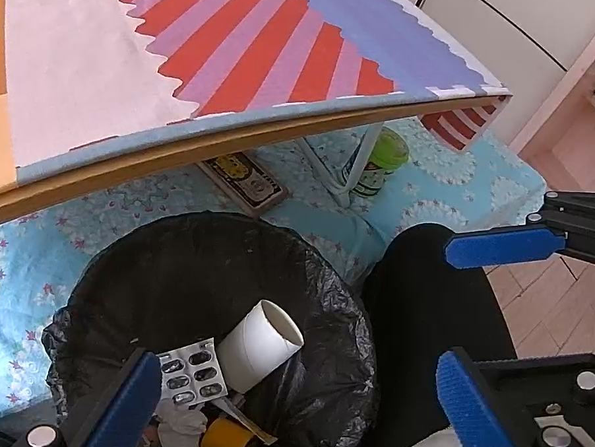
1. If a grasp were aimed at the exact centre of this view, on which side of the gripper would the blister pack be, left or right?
Left.
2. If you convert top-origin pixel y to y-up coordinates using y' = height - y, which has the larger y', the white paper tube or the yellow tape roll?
The white paper tube.
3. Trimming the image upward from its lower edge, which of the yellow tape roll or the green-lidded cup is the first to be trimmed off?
The yellow tape roll.
